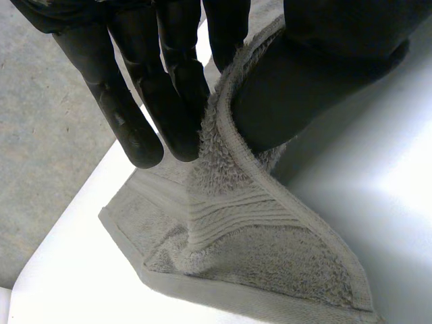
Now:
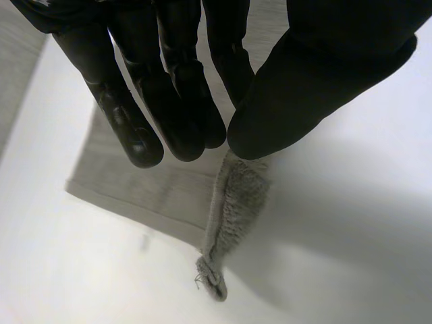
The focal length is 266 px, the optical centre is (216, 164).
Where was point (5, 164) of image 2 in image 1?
[88, 187]
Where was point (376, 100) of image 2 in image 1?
out of view
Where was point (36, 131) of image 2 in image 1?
[124, 161]
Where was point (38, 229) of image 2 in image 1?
[91, 269]
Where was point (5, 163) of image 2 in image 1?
[88, 186]
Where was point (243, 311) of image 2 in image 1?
out of view
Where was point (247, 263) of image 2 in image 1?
out of view
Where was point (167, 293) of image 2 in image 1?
out of view
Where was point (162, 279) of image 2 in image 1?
out of view
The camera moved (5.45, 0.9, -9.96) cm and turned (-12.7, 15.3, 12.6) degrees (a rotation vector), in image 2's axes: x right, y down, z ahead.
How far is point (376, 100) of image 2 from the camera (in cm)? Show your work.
Match in image 1: out of view, so can't triangulate
Depth ≈ 28.4 cm
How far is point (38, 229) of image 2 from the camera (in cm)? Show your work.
Match in image 1: (91, 269)
Lens distortion: small
Without the rotation = (91, 269) rotated by (12.7, -15.3, -12.6) degrees = (29, 251)
Shift in y = 251 - 229 = 22 px
Pixels from centre = 251 - 164 = 87 px
Depth = (focal length · move down - pixels from centre · move ahead) / shift = (266 · 0.9 - 87 · (-9.96)) / 22 = (239.4 - (-866.52)) / 22 = 1105.92 / 22 = 50.3 cm
